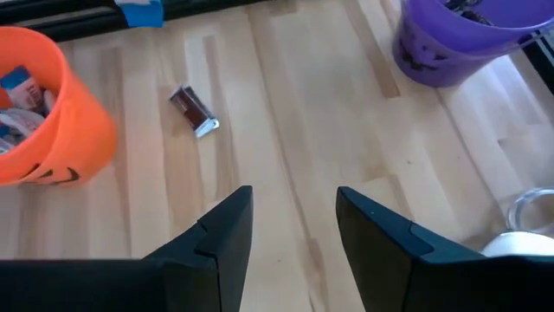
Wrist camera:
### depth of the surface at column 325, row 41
Looks like 39.4cm.

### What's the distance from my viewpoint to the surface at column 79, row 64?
Roughly 39.3cm from the viewpoint.

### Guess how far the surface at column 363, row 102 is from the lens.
35.8cm from the camera.

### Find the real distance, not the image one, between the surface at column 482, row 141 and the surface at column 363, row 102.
Looks like 14.8cm.

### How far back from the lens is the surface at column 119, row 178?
Roughly 33.2cm.

